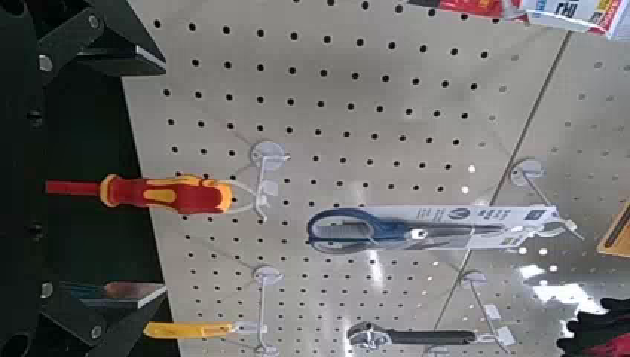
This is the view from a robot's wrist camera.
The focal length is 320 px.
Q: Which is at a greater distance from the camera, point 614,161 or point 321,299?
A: Point 321,299
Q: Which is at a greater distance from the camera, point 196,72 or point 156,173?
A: Point 156,173
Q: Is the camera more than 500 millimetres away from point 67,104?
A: No
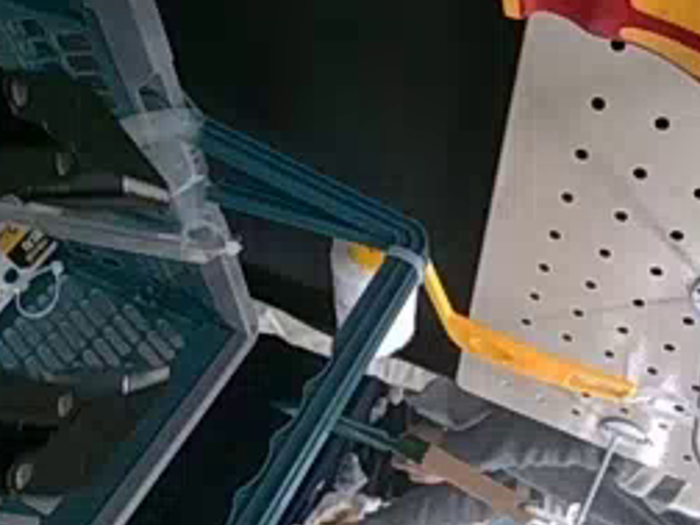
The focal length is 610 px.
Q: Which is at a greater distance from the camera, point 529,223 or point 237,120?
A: Point 237,120
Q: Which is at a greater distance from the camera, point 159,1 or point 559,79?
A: Point 159,1
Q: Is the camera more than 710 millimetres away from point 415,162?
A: No
